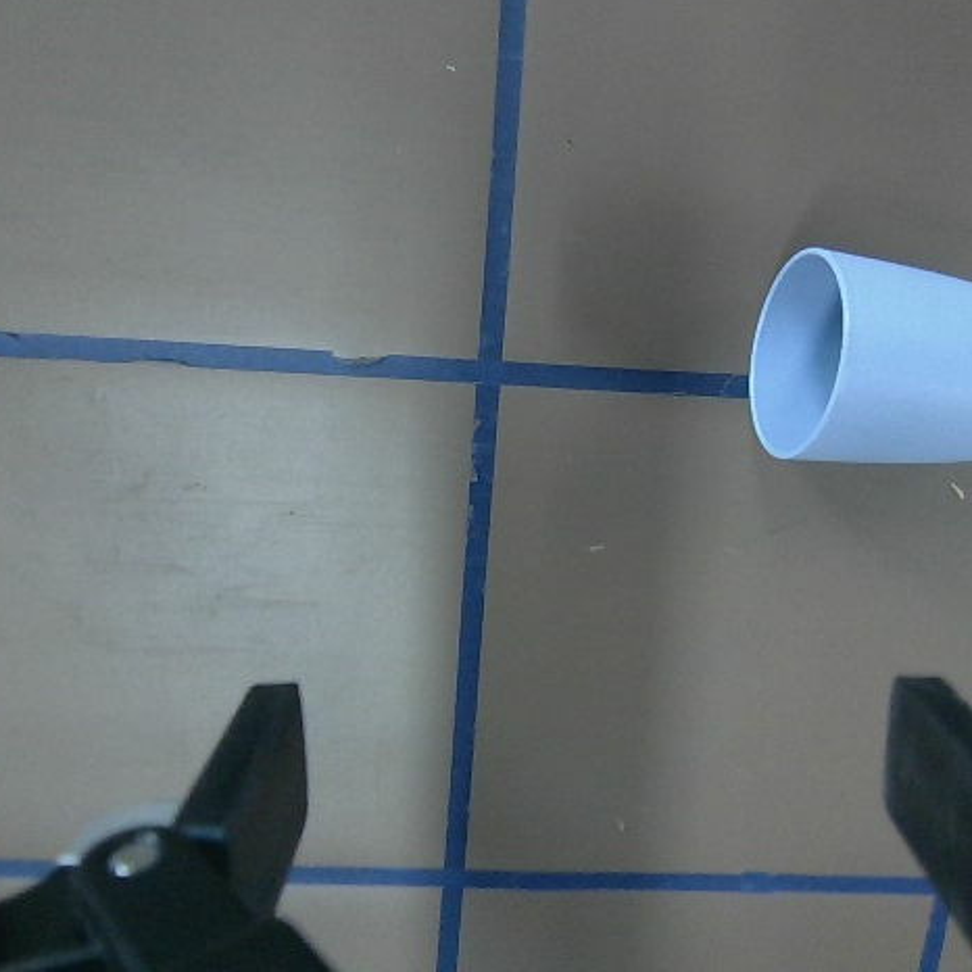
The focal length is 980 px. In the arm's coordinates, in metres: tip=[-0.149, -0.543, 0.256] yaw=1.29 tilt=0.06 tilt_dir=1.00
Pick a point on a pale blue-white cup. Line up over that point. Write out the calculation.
Pale blue-white cup: pixel (885, 361)
Going straight down, the gripper lands at: (529, 428)
Error right in the image ≈ 0.117 m
Error up in the image ≈ 0.033 m
Image right, in the arm's axes = (cos(yaw), sin(yaw)) = (cos(1.29), sin(1.29)) = (0.277, 0.961)
Image up, in the arm's axes = (-sin(yaw), cos(yaw)) = (-0.961, 0.277)
Move = error right · image right + error up · image up = 0.117 · (0.277, 0.961) + 0.033 · (-0.961, 0.277) = (0.001, 0.122) m
Goal = tip + move = (-0.149, -0.543) + (0.001, 0.122) = (-0.148, -0.421) m
Distance to move = √(0.001² + 0.122²) = 0.122 m
Lined up to begin with (within 0.02 m)? 0.122 ≥ 0.02, so no
